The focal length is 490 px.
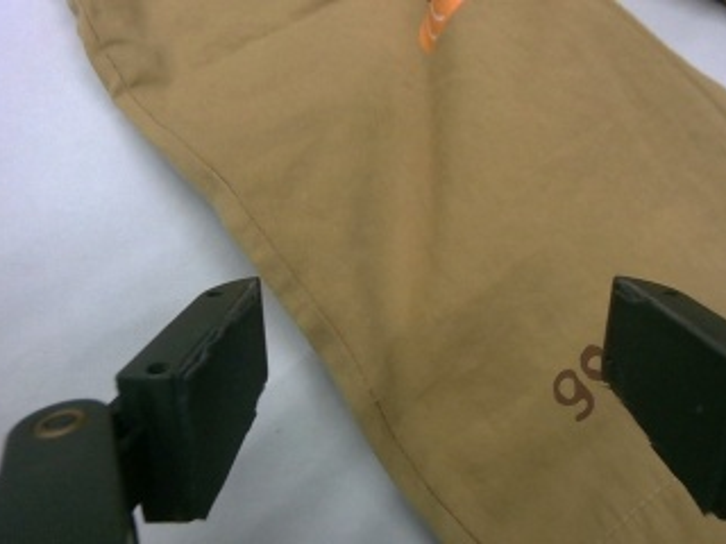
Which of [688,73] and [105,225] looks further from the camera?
[688,73]

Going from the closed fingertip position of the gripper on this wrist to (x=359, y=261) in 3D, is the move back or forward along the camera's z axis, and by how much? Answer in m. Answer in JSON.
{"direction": "forward", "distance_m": 0.030}

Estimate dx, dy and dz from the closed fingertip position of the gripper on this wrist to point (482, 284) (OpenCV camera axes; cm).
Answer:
(1.7, -0.4, 3.0)

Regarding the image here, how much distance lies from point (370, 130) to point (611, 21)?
105mm

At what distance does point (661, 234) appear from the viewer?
151 millimetres

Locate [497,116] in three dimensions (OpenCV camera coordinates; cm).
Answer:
(4.6, -5.2, 16.3)

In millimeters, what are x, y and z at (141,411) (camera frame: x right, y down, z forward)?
(-28, 18, 64)

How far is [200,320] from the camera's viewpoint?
78 millimetres

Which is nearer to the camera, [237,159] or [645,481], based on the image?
[645,481]

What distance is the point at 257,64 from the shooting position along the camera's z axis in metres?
0.166

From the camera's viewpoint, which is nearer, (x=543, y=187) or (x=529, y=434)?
(x=529, y=434)

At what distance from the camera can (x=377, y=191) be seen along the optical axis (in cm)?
15.1

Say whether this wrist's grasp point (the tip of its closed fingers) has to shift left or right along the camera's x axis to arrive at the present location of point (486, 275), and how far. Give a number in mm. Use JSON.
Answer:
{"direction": "right", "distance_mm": 19}

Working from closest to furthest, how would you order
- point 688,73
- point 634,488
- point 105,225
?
1. point 634,488
2. point 105,225
3. point 688,73

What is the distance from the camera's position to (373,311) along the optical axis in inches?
5.43

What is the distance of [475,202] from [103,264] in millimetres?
108

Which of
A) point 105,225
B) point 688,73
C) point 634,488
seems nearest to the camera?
point 634,488

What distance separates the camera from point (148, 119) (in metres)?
0.155

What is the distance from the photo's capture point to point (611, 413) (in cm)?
12.5

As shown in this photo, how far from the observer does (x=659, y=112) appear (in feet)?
0.549

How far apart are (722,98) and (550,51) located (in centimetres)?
6.4

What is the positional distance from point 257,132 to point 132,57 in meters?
0.049

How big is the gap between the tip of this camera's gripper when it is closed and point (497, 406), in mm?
38

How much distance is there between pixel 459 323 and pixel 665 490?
6.9 centimetres

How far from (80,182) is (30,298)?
0.036 m

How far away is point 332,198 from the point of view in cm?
15.0

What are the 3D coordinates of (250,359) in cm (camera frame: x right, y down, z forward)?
(-2.0, 1.5, 8.8)
